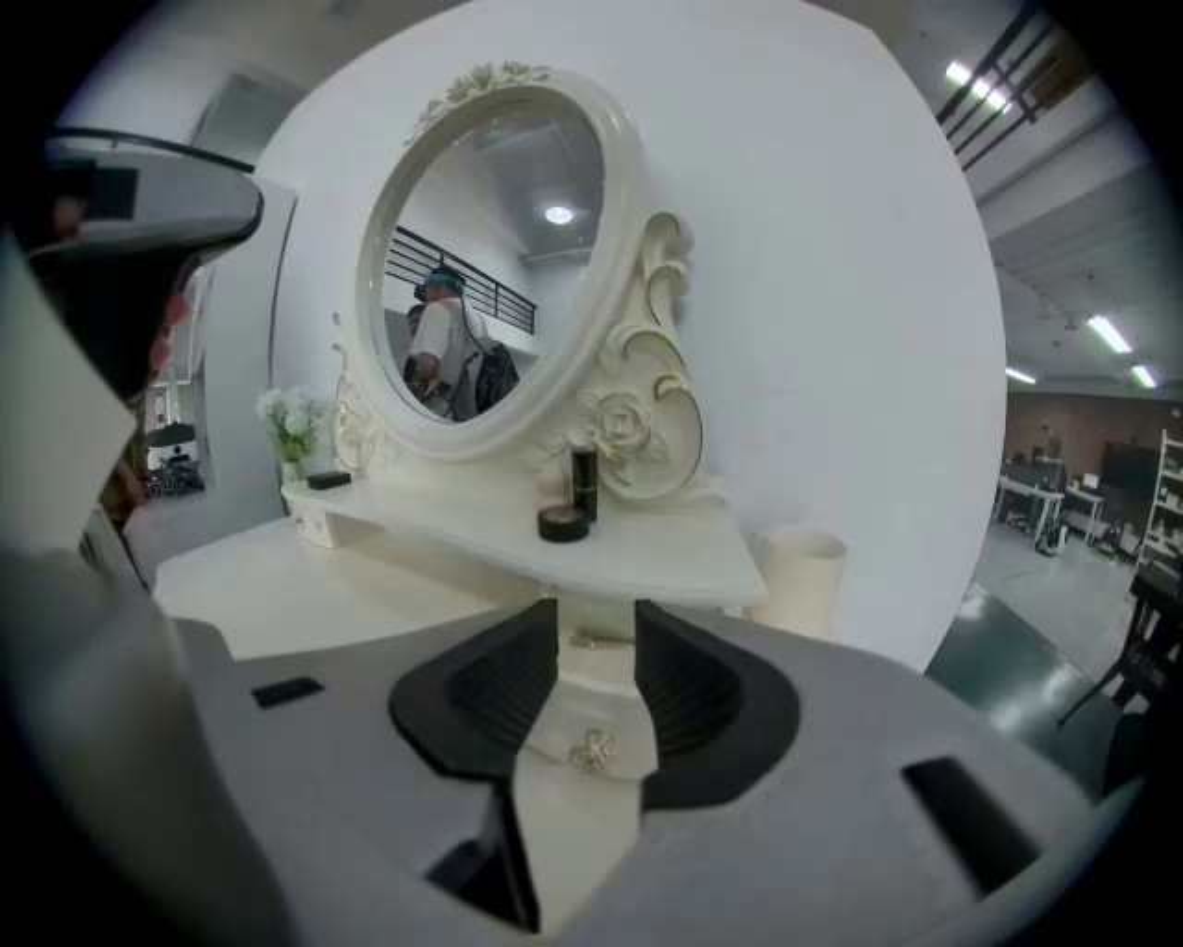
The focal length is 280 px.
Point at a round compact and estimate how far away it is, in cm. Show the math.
Location: (561, 524)
Edge pixels: (538, 525), (588, 525)
Size in pixels = 588 - 538 = 50 px
Actual size: about 4.5 cm
Depth = focal length * actual size / size in pixels = 280 * 4.5 / 50 = 25.2 cm
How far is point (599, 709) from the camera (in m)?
0.170
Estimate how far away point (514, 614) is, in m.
0.093
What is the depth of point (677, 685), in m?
0.072
